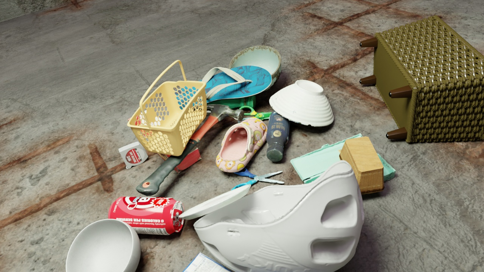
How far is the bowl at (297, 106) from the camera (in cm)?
90.5
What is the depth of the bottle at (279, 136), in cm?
86.7
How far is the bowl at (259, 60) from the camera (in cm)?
105.8
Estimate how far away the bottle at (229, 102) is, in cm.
101.2
